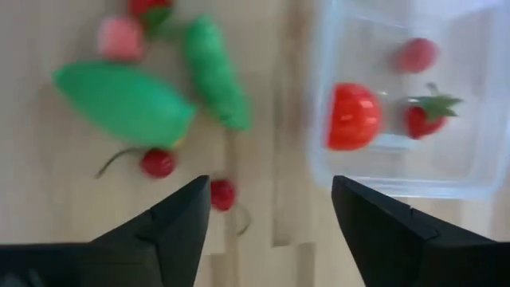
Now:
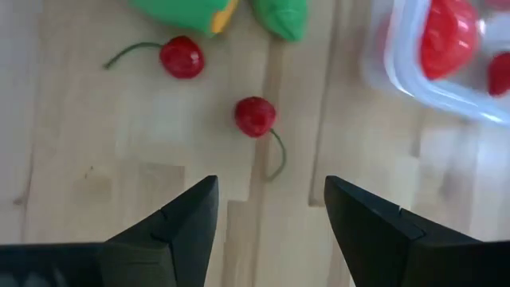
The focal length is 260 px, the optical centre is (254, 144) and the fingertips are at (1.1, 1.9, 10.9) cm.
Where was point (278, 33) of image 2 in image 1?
[230, 127]
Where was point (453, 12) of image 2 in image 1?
[357, 101]
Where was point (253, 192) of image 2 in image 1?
[228, 246]
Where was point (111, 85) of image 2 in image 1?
[102, 190]
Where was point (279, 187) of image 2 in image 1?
[248, 237]
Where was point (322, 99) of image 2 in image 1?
[273, 167]
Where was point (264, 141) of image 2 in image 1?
[231, 212]
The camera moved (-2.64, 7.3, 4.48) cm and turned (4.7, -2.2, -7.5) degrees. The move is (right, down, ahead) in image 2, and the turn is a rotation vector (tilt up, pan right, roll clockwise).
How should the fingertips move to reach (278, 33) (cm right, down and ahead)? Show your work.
In image 1: (230, 127)
Lens distortion: small
Corrected for the turn = (230, 127) rotated by (-4.7, 2.2, 7.5) degrees = (241, 146)
Shift in y = 146 − 33 = 113 px
Pixels from centre = 146 − 144 = 2 px
Depth = (focal length × move down − pixels from centre × move ahead) ÷ shift = (260 × 7.3 − 2 × 4.48) ÷ 113 = (1898 − 8.96) ÷ 113 = 1889.04 ÷ 113 = 16.7 cm
Right of the camera = (x − centre x) × depth ÷ focal length = (278 − 254) × 16.7 ÷ 260 = 1.5 cm
Down from the camera = (y − centre y) × depth ÷ focal length = (33 − 144) × 16.7 ÷ 260 = -7.1 cm
Offset = (right, down, depth) − fingertips = (1.5, -7.1, 16.7) − (1.1, 1.9, 10.9) = (0.4, -9.0, 5.8) cm
Between the fingers? no
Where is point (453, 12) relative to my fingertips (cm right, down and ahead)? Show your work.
In image 1: (357, 101)
Lens distortion: small
Corrected for the turn = (357, 101) rotated by (-4.7, 2.2, 7.5) degrees = (371, 137)
Shift in y = 137 − 12 = 125 px
Pixels from centre = 137 − 144 = -7 px
Depth = (focal length × move down − pixels from centre × move ahead) ÷ shift = (260 × 7.3 − (-7) × 4.48) ÷ 125 = (1898 − (-31.36)) ÷ 125 = 1929.36 ÷ 125 = 15.4 cm
Right of the camera = (x − centre x) × depth ÷ focal length = (453 − 254) × 15.4 ÷ 260 = 11.8 cm
Down from the camera = (y − centre y) × depth ÷ focal length = (12 − 144) × 15.4 ÷ 260 = -7.8 cm
Offset = (right, down, depth) − fingertips = (11.8, -7.8, 15.4) − (1.1, 1.9, 10.9) = (10.7, -9.7, 4.5) cm
Between the fingers? no
